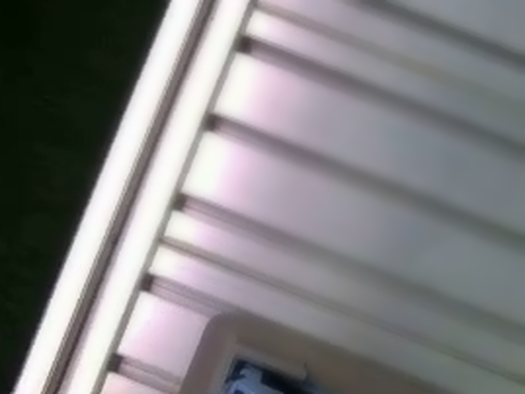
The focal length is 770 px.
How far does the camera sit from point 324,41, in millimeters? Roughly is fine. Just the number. 368
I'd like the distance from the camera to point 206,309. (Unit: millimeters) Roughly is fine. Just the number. 353
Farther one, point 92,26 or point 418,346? point 92,26
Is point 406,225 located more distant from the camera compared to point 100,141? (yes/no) no
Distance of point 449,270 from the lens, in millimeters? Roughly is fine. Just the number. 352
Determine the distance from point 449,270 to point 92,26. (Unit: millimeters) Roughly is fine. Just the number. 988
